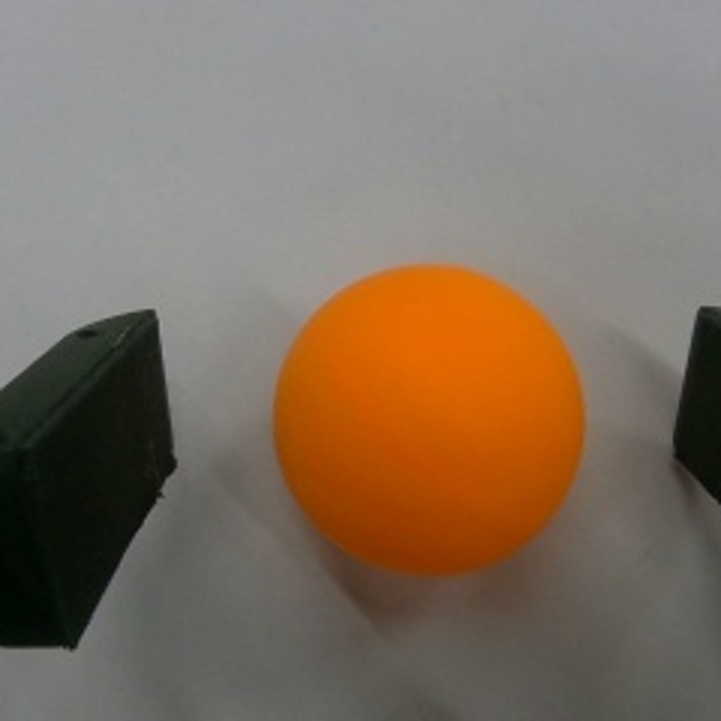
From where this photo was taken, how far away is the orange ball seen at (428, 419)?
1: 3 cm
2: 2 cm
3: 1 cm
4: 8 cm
4: 8 cm
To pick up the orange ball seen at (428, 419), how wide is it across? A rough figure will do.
4 cm
